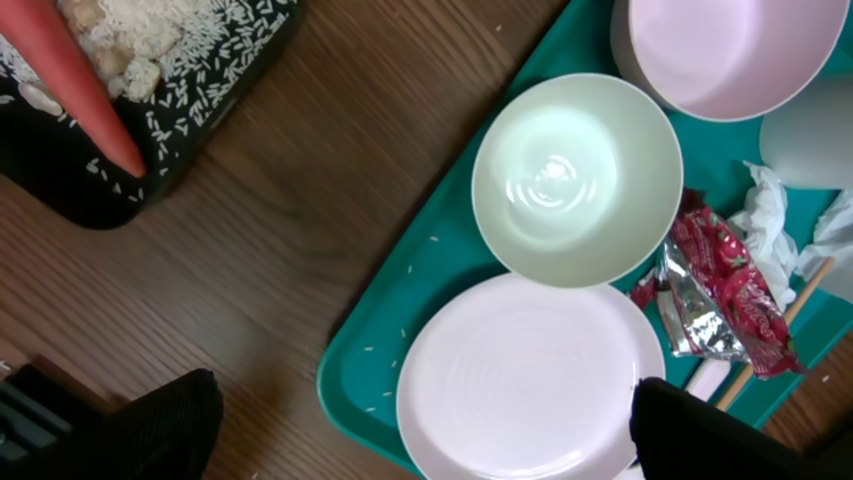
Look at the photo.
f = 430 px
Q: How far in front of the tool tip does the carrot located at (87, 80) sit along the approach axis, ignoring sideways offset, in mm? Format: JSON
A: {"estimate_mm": 174}
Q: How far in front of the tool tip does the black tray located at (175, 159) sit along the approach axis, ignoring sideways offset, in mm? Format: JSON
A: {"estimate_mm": 185}
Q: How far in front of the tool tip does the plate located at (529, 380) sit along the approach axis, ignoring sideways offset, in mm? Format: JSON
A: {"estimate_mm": 164}
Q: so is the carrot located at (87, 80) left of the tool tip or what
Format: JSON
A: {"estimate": true}
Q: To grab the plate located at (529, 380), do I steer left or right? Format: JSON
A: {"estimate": "right"}
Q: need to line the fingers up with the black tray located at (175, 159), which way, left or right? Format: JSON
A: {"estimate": "left"}
